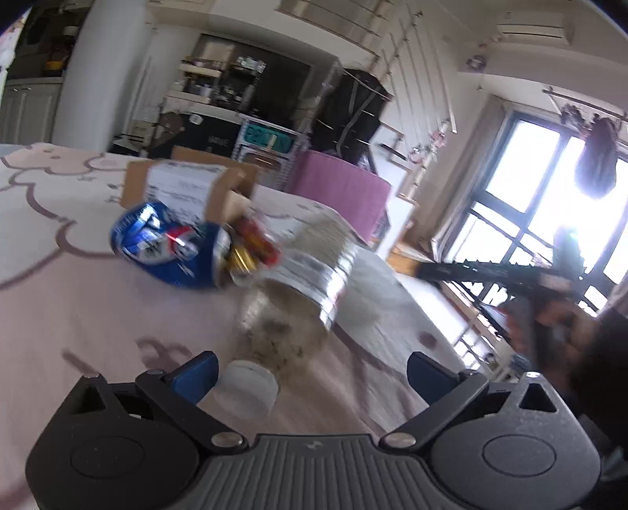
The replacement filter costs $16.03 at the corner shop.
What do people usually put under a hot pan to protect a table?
A trivet
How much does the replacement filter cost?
$16.03
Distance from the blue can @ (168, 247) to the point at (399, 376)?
21.8 cm.
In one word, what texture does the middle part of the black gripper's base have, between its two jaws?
Ribbed
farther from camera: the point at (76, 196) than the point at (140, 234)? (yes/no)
Yes.
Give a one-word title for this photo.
Tabletop
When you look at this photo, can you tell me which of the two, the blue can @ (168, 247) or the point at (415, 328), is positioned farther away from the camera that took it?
The point at (415, 328).
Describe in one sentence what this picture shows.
A black gripper is positioned at a table holding a crumpled can, a clear bottle and an open cardboard box, in a bright room with a staircase and large windows.
